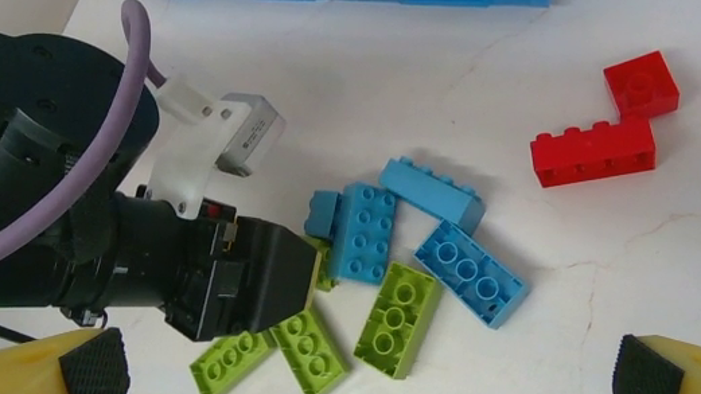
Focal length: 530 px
When passing the red lego @ (606, 149) over to the blue brick @ (451, 256), does the object travel rightward in the photo?
No.
Which way should the red lego @ (606, 149) slide to get farther from the centre of the photo, right or left?
Right.
